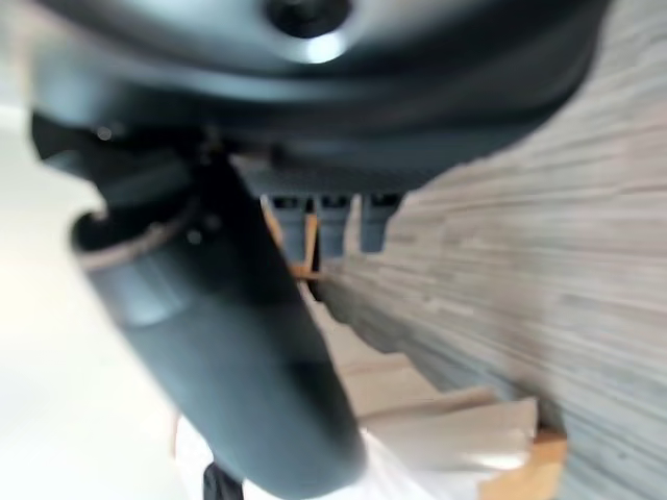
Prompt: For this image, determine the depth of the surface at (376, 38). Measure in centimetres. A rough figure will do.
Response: 4cm

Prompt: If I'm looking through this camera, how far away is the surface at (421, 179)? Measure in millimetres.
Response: 71mm

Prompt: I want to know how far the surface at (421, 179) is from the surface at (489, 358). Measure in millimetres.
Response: 1008mm

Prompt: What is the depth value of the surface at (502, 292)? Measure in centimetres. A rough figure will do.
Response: 89cm

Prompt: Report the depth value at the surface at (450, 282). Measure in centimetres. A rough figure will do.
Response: 103cm

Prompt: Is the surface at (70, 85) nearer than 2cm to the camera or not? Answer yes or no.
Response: no

